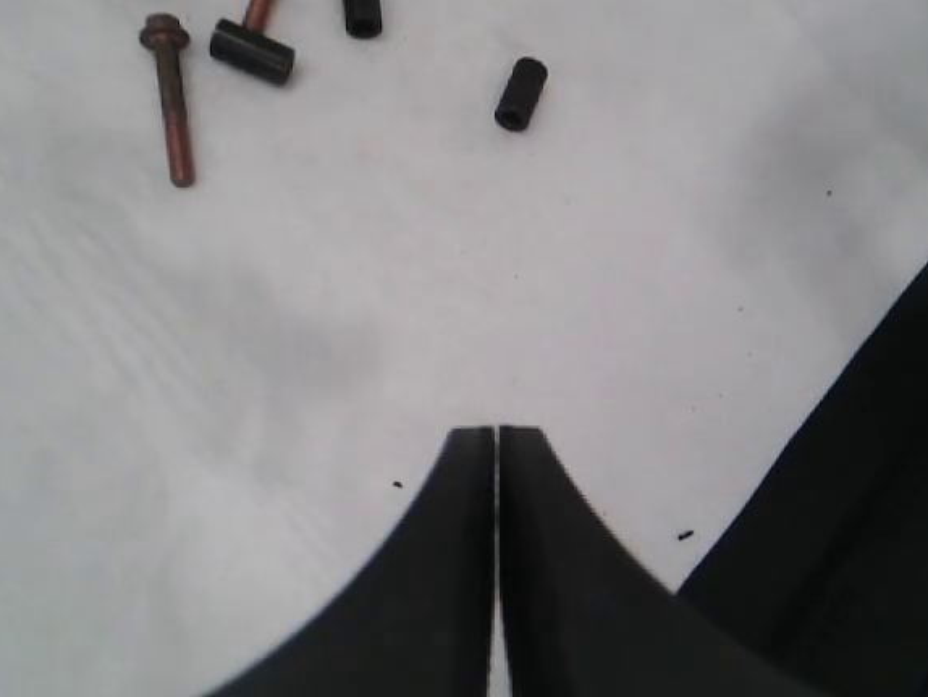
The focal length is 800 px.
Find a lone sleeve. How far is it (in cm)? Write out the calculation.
Pixel: (521, 96)
Opposite edges: (506, 130), (536, 60)
Size in pixels = sqrt((536 - 506)^2 + (130 - 60)^2) = 76 px
Real size: about 3.8 cm
Depth = focal length * real size / size in pixels = 800 * 3.8 / 76 = 40.0 cm
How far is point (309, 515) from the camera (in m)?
0.314
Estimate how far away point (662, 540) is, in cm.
35.6
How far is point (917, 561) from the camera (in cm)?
39.0
